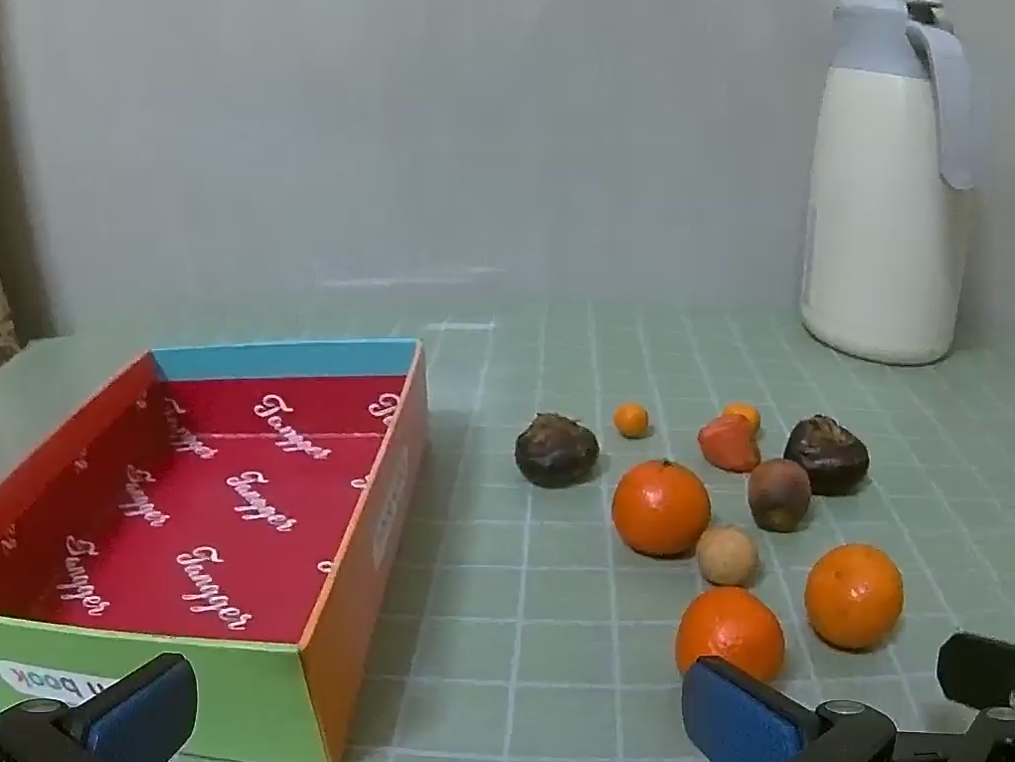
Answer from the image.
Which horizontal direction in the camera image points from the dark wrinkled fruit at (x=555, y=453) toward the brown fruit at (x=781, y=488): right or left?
right
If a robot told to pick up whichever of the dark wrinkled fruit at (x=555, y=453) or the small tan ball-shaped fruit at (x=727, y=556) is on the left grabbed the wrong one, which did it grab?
the small tan ball-shaped fruit
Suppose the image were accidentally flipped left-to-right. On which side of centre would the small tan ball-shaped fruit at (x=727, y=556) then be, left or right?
left
